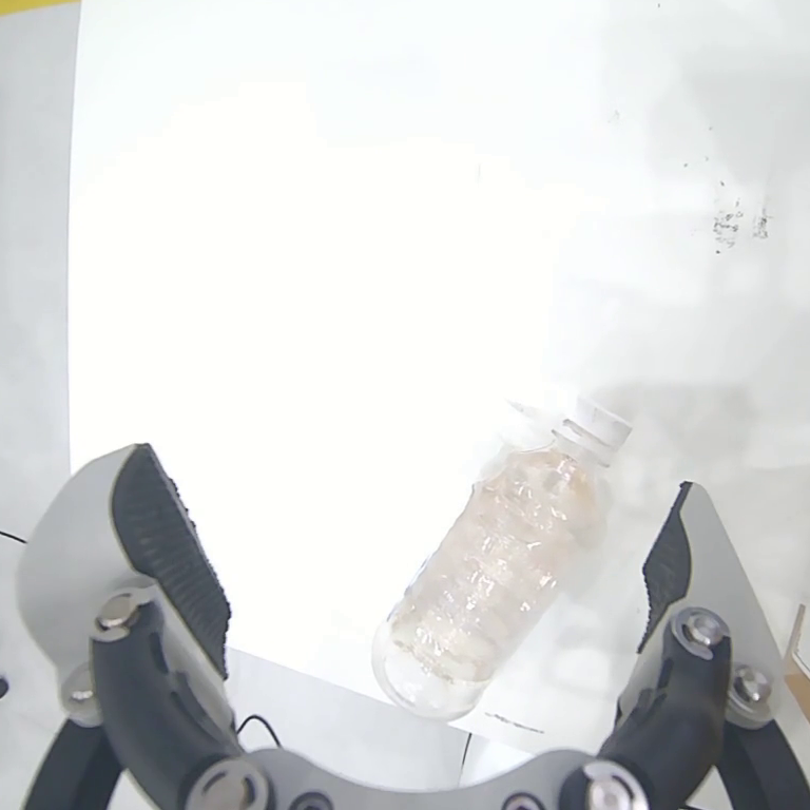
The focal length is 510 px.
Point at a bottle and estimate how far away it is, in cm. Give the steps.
Position in the image: (532, 517)
Endpoints: (395, 702), (610, 413)
Apparent size = sqrt((610 - 395)^2 + (702 - 413)^2) = 360 px
Physical size: about 21.0 cm
Distance = focal length * physical size / apparent size = 510 * 21.0 / 360 = 29.8 cm
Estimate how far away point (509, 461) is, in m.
0.275
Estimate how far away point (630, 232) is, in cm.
24.1
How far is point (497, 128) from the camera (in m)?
0.249
